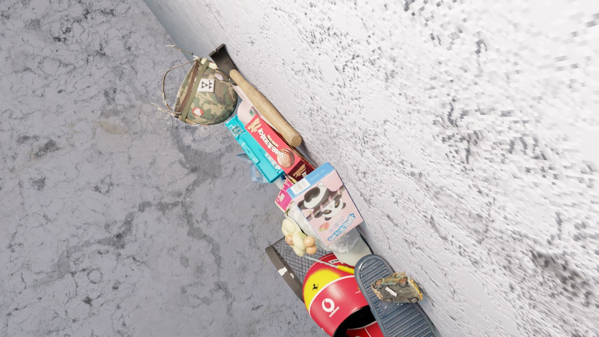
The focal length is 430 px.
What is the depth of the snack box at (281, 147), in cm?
84.6
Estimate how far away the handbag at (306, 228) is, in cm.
93.3
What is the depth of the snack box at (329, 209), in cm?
76.4
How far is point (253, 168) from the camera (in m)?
1.329
